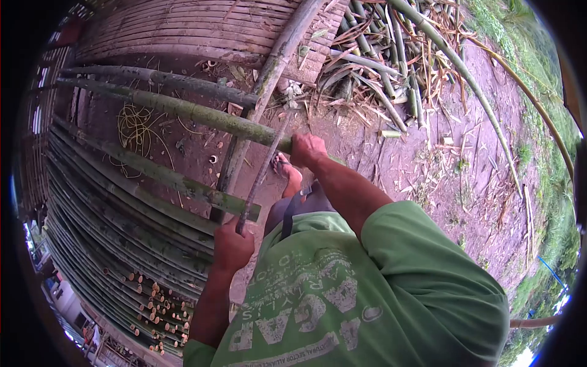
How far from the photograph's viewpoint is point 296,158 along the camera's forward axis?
0.481 metres

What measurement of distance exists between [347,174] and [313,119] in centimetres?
86.1

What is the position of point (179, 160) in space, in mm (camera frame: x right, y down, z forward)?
(-832, -167, 1116)

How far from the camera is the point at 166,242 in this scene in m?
0.599

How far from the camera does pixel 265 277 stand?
287 mm

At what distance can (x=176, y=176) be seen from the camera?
0.543 m

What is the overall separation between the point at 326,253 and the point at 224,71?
1.173 metres

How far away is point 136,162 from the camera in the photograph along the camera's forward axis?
1.616ft

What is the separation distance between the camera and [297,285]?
0.235 m

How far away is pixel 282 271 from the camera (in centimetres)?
27.9

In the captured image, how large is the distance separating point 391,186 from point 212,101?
4.575 ft

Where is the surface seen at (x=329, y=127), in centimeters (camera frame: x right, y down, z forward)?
(19.1, -35.1, 113.3)

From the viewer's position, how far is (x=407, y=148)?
1.213 m

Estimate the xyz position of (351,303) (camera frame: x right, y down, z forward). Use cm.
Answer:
(5.3, 12.1, 15.8)

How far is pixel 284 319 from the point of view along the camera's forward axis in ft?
0.619

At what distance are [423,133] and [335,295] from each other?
1.465 meters

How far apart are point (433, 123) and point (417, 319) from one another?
5.084 feet

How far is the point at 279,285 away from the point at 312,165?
270mm
